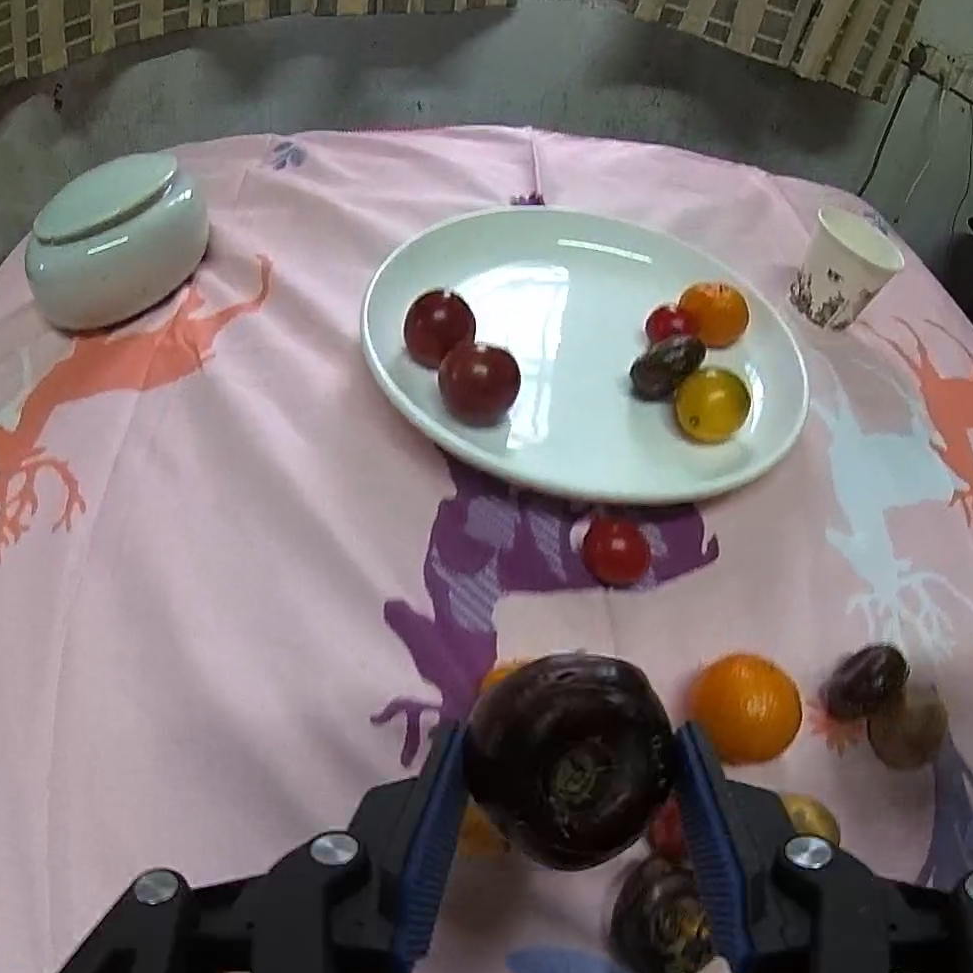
To place the dark brown fruit seen at (871, 676) at the white plate seen at (566, 288), the robot would have to move it horizontally to the left in the image.
Along the image's vertical axis, the dark brown fruit seen at (871, 676) is displaced from the white bowl seen at (121, 234) in this direction: down.
Pushing the white bowl seen at (121, 234) to the dark purple fruit seen at (571, 739) moves it, in depth from the camera, closer
Considering only the image's vertical axis, the way the dark purple fruit seen at (571, 739) lies from the white bowl seen at (121, 234) is down.
In image terms, the vertical direction the white plate seen at (566, 288) must move to reach the dark brown fruit seen at (871, 676) is down.
Against the white plate seen at (566, 288), in depth from the camera, the dark brown fruit seen at (871, 676) is closer.
